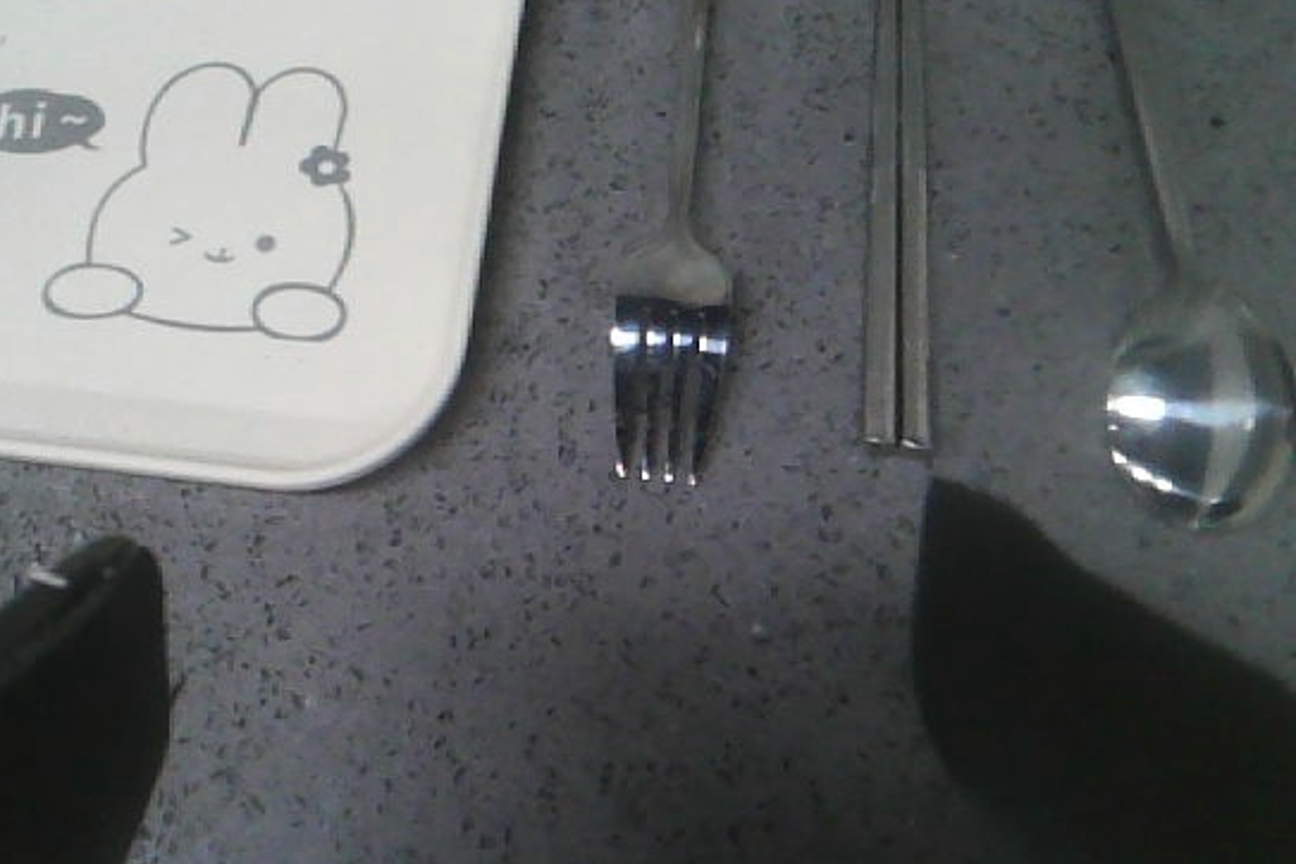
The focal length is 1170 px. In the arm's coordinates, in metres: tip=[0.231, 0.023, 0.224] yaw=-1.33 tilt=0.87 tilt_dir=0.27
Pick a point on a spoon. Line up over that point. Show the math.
Spoon: at (1204, 395)
Where the gripper would land: (579, 766)
Offset right in the image ≈ 0.130 m
Offset up in the image ≈ 0.068 m
Image right, in the arm's axes = (cos(yaw), sin(yaw)) = (cos(-1.33), sin(-1.33)) = (0.238, -0.971)
Image up, in the arm's axes = (-sin(yaw), cos(yaw)) = (0.971, 0.238)
Move = offset right × image right + offset up × image up = 0.130 × (0.238, -0.971) + 0.068 × (0.971, 0.238) = (0.097, -0.110) m
New position = tip + move = (0.231, 0.023) + (0.097, -0.110) = (0.328, -0.087) m
Distance to move = √(0.097² + (-0.110)²) = 0.147 m
Lined up to begin with (within 0.02 m)? 0.147 ≥ 0.02, so no
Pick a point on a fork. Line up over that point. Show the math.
Fork: at (671, 328)
Where the gripper would land: (579, 766)
Offset right in the image ≈ 0.023 m
Offset up in the image ≈ 0.085 m
Image right, in the arm's axes = (cos(yaw), sin(yaw)) = (cos(-1.33), sin(-1.33)) = (0.238, -0.971)
Image up, in the arm's axes = (-sin(yaw), cos(yaw)) = (0.971, 0.238)
Move = offset right × image right + offset up × image up = 0.023 × (0.238, -0.971) + 0.085 × (0.971, 0.238) = (0.088, -0.002) m
New position = tip + move = (0.231, 0.023) + (0.088, -0.002) = (0.319, 0.021) m
Distance to move = √(0.088² + (-0.002)²) = 0.088 m
Lined up to begin with (within 0.02 m)? 0.088 ≥ 0.02, so no
